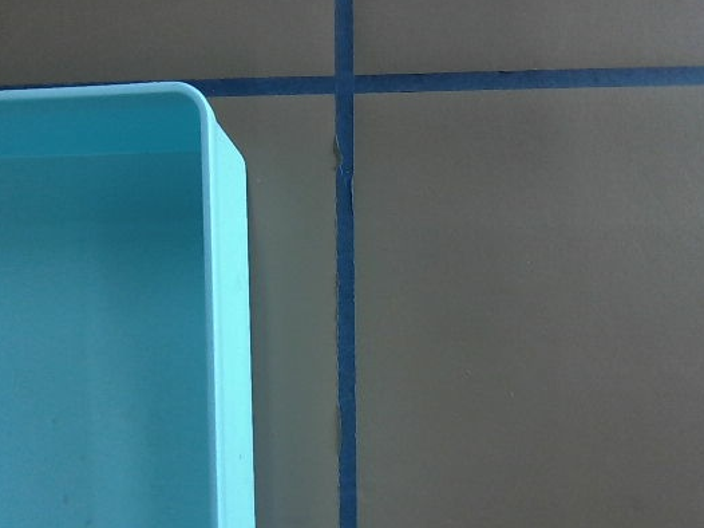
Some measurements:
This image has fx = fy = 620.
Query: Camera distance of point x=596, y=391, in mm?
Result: I'd estimate 343 mm.
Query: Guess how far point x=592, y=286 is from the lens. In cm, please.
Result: Roughly 34.2 cm.
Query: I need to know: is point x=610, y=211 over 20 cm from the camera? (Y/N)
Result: Y.
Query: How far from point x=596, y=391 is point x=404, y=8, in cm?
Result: Somewhere around 23.8 cm.
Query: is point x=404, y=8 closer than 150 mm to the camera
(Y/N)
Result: N.
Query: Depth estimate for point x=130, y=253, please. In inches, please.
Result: I'd say 13.9 in.
